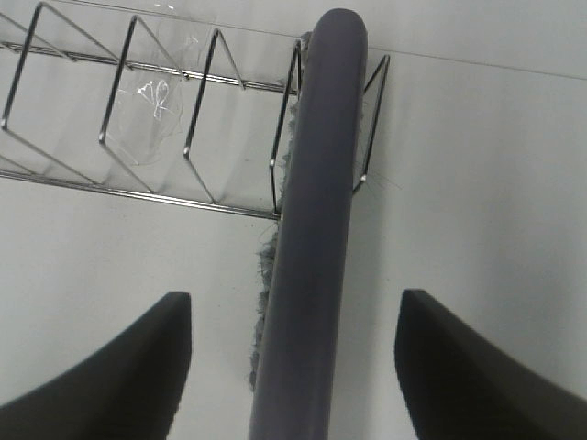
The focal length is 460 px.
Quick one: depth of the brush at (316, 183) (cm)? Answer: Roughly 20.0cm.
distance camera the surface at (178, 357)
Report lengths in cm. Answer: Depth: 10.6cm.
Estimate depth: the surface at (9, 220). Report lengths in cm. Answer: 28.7cm or so.
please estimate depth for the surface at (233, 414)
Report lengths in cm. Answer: The camera is 27.2cm from the surface at (233, 414).
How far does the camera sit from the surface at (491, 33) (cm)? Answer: 31.2cm from the camera.
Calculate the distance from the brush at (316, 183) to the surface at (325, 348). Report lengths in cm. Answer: About 6.9cm apart.
